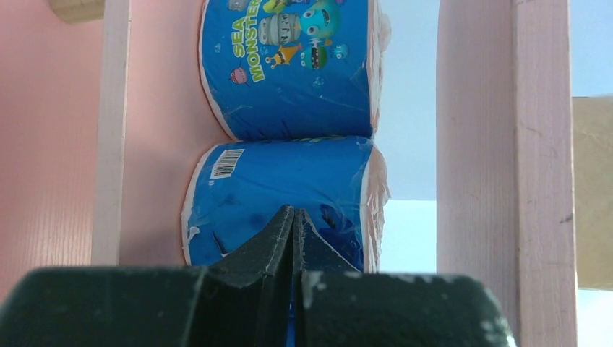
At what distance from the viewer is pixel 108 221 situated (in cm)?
13.0

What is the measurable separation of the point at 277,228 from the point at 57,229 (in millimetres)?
262

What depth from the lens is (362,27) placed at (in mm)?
138

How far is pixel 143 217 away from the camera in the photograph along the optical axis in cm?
13.9

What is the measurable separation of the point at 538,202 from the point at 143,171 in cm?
15.1

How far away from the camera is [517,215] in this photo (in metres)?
0.10

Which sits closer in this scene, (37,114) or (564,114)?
(564,114)

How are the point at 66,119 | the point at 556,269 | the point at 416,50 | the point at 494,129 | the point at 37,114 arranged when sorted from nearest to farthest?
1. the point at 556,269
2. the point at 494,129
3. the point at 37,114
4. the point at 66,119
5. the point at 416,50

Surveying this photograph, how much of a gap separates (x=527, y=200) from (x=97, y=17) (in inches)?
13.09

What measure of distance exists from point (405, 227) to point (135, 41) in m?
0.96

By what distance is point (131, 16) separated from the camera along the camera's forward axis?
130 millimetres

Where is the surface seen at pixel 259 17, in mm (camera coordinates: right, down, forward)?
(-22, -78, 153)

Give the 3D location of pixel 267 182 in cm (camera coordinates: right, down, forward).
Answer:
(-1.8, 0.2, 14.9)

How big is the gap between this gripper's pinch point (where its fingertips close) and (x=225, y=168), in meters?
0.04

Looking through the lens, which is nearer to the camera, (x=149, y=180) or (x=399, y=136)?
(x=149, y=180)

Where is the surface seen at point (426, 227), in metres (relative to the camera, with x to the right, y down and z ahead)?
(0.378, 0.155, 0.971)

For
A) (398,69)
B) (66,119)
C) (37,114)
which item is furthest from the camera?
(398,69)

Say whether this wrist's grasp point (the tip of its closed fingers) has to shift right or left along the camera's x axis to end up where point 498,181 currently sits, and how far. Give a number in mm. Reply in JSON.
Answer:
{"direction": "right", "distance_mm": 77}

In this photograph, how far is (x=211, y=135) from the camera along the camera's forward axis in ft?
0.60

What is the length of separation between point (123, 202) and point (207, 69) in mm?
81

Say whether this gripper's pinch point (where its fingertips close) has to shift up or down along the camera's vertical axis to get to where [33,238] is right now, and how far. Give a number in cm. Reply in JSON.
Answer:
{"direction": "down", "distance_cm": 3.3}

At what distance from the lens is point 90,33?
30.0 cm

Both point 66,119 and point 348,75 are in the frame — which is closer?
point 348,75

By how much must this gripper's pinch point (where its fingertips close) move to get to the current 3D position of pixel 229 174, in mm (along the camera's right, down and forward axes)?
(-32, -18, 7)

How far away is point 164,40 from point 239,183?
7.6cm

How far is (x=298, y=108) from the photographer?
0.16 meters

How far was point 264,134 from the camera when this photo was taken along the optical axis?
17.7 centimetres
